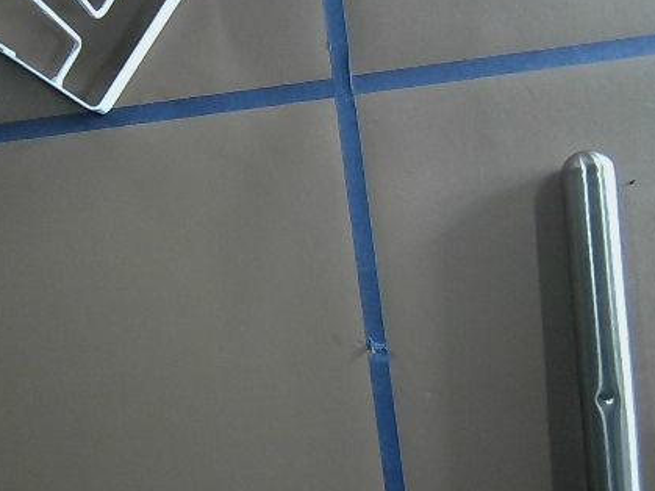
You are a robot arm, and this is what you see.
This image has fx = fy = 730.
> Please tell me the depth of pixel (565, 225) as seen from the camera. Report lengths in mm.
368
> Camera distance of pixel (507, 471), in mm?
370
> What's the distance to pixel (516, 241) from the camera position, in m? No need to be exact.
0.37
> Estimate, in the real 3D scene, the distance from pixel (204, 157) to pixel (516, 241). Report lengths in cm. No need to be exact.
16
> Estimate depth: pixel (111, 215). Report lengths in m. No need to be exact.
0.36
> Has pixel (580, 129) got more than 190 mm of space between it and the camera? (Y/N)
Y
